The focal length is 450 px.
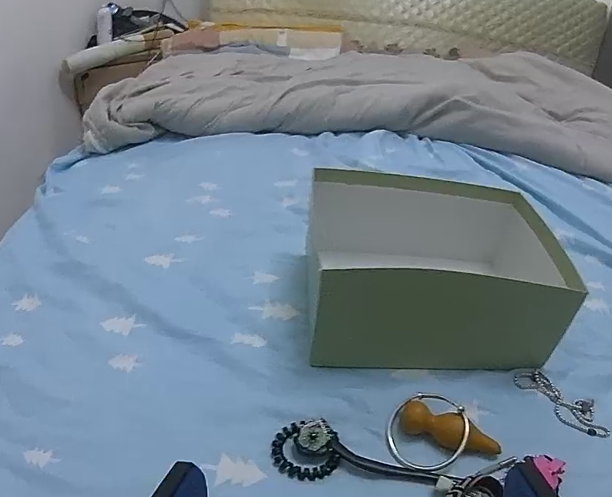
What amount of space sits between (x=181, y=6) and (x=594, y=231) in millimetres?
1846

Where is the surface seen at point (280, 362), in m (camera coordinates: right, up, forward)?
(-0.024, -0.101, 0.393)

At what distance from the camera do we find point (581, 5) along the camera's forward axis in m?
1.577

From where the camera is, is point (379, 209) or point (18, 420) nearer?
point (18, 420)

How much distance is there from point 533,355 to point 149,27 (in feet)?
6.072

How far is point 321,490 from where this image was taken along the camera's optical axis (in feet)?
0.953

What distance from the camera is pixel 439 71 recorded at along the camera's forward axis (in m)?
1.241

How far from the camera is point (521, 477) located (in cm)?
9.0

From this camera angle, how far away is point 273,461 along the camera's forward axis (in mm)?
308

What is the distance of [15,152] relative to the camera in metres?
1.186

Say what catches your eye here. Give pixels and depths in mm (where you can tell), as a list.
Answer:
- orange gourd pendant (440, 425): 319 mm
- pink charm (546, 466)
- rumpled grey duvet (400, 102): 863 mm
- silver bead chain (562, 403)

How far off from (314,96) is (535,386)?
26.50 inches

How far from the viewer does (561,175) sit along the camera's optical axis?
0.817 meters

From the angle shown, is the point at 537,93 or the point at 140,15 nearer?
the point at 537,93

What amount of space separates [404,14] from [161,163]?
56.67 inches

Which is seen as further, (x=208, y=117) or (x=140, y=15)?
(x=140, y=15)

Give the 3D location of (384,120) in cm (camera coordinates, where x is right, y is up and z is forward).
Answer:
(14.9, 26.0, 86.5)

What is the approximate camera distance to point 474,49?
5.739 ft
